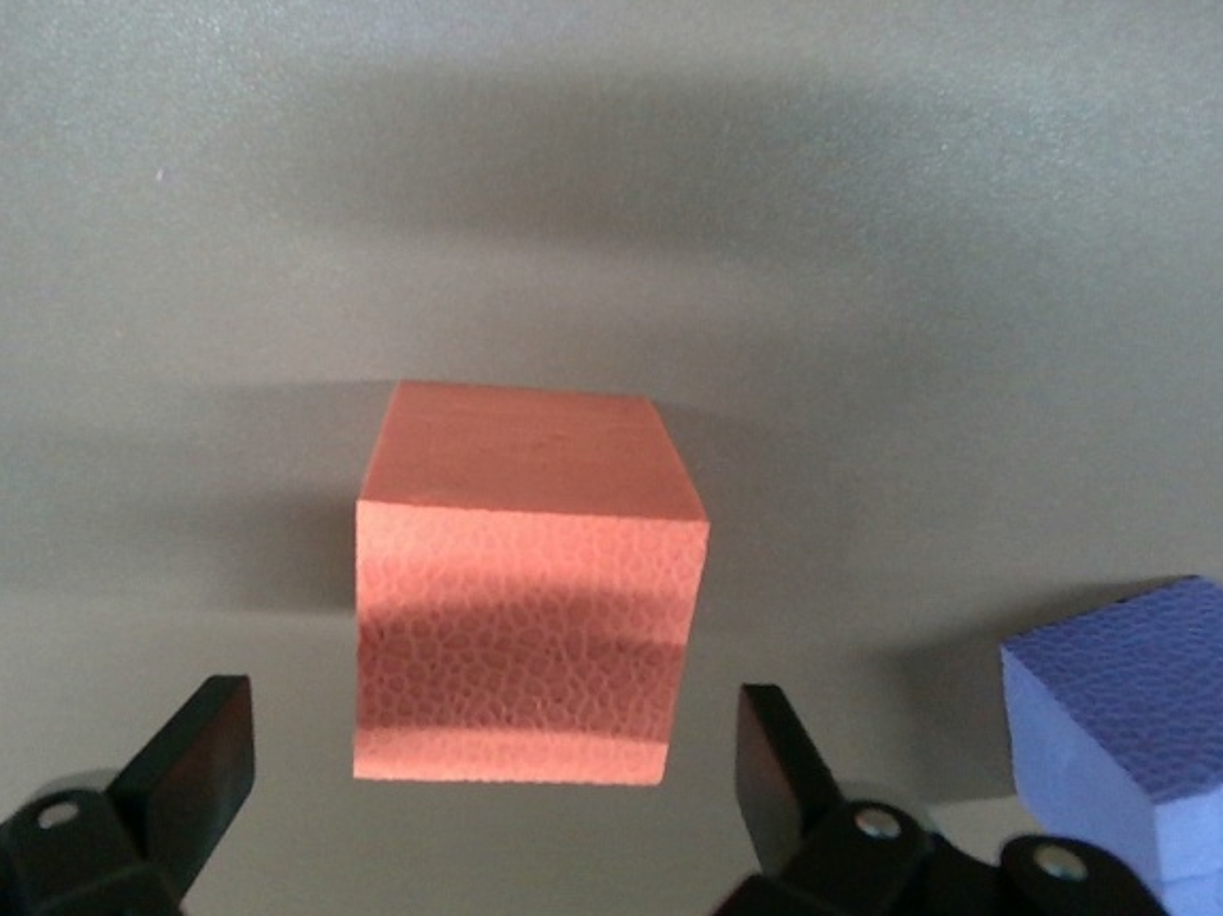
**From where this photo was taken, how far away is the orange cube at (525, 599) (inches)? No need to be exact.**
6

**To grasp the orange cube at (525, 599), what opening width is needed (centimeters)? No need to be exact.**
6

